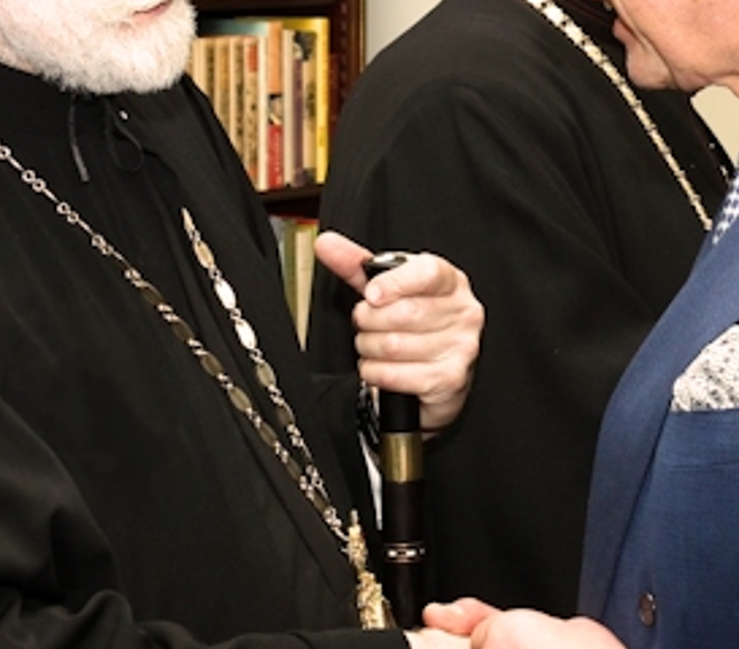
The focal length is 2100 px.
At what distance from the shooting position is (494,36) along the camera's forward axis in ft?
8.49

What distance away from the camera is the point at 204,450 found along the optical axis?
200cm

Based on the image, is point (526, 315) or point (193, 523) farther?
point (526, 315)

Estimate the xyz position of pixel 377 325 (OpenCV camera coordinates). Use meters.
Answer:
(0.01, 0.00, 2.25)

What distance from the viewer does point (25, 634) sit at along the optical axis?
5.70ft

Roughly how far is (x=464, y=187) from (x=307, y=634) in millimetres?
731

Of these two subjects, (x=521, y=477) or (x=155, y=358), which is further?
(x=521, y=477)

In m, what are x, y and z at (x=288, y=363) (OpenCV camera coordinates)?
(-0.08, 0.04, 2.22)

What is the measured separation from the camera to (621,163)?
2.60 meters

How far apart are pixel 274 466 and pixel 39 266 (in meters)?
0.31

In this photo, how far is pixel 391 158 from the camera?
2530 mm

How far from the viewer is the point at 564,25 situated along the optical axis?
2.65 m

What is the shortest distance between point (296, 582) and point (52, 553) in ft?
1.03

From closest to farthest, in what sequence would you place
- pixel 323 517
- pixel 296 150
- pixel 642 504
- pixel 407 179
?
pixel 642 504, pixel 323 517, pixel 407 179, pixel 296 150

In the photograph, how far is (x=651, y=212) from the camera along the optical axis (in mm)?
2601

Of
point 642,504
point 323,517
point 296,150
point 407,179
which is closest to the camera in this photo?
point 642,504

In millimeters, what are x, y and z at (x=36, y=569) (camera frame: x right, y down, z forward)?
(-271, 199, 1744)

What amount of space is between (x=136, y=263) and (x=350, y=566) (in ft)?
1.22

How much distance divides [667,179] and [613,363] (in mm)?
322

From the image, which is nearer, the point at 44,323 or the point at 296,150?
the point at 44,323

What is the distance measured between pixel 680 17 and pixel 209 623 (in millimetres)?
725

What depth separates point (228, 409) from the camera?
2062mm

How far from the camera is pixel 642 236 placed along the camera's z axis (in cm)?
259
